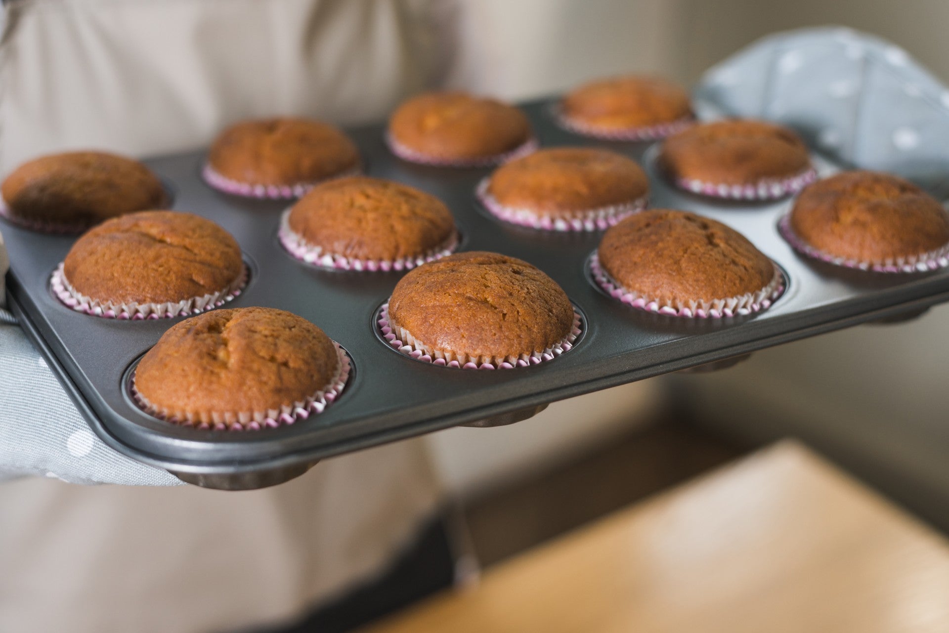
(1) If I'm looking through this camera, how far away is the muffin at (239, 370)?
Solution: Its depth is about 43cm.
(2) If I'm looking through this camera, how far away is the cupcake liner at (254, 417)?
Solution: Its depth is about 43cm.
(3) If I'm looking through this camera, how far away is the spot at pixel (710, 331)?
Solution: Its depth is about 49cm.
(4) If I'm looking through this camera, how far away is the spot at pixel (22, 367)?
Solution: Its depth is about 48cm.
